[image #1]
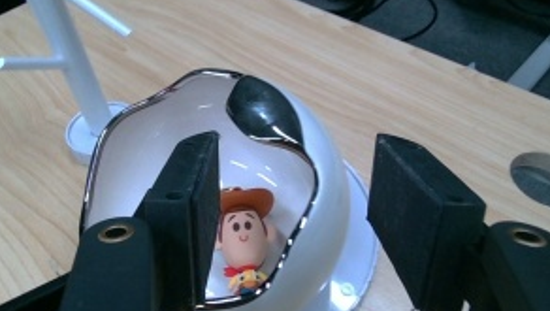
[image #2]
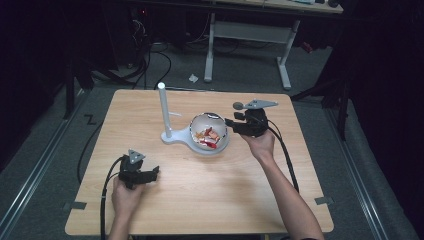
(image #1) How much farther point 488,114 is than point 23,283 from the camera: 8.2 centimeters.
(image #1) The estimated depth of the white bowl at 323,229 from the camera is 16.6 centimeters.
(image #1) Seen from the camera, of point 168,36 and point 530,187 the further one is point 168,36.
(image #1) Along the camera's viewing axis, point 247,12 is 44.3 centimeters out.
